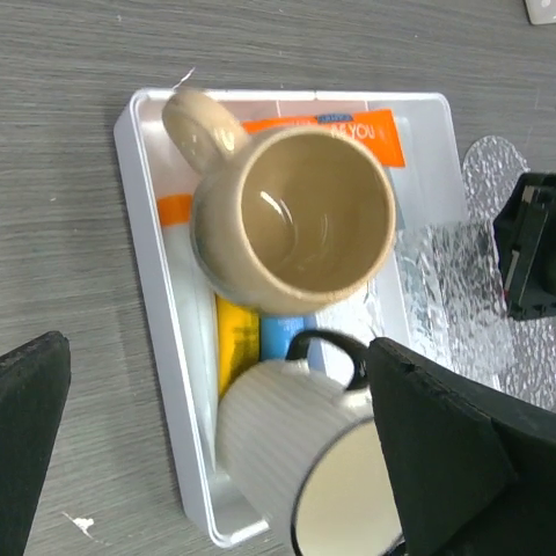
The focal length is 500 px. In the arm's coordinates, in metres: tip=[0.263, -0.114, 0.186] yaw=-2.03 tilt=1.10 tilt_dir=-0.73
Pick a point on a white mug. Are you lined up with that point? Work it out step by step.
White mug: pixel (301, 458)
Where the gripper would land if it went straight down: (85, 350)
Error right in the image ~ 0.081 m
Error up in the image ~ -0.053 m
Image right, in the arm's axes = (cos(yaw), sin(yaw)) = (cos(-2.03), sin(-2.03)) = (-0.443, -0.896)
Image up, in the arm's axes = (-sin(yaw), cos(yaw)) = (0.896, -0.443)
Move = error right * image right + error up * image up = 0.081 * (-0.443, -0.896) + (-0.053) * (0.896, -0.443) = (-0.083, -0.049) m
Target = tip + move = (0.263, -0.114) + (-0.083, -0.049) = (0.180, -0.163) m
Distance to move = sqrt((-0.083)**2 + (-0.049)**2) = 0.096 m
Lined up (within 0.02 m)? 0.096 >= 0.02, so no
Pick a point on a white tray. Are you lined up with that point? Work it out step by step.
White tray: pixel (158, 176)
Where the gripper would land if it went straight down: (85, 350)
Error right in the image ~ 0.035 m
Error up in the image ~ 0.108 m
Image right, in the arm's axes = (cos(yaw), sin(yaw)) = (cos(-2.03), sin(-2.03)) = (-0.443, -0.896)
Image up, in the arm's axes = (-sin(yaw), cos(yaw)) = (0.896, -0.443)
Move = error right * image right + error up * image up = 0.035 * (-0.443, -0.896) + 0.108 * (0.896, -0.443) = (0.081, -0.079) m
Target = tip + move = (0.263, -0.114) + (0.081, -0.079) = (0.344, -0.193) m
Distance to move = sqrt(0.081**2 + (-0.079)**2) = 0.113 m
Lined up (within 0.02 m)? 0.113 >= 0.02, so no
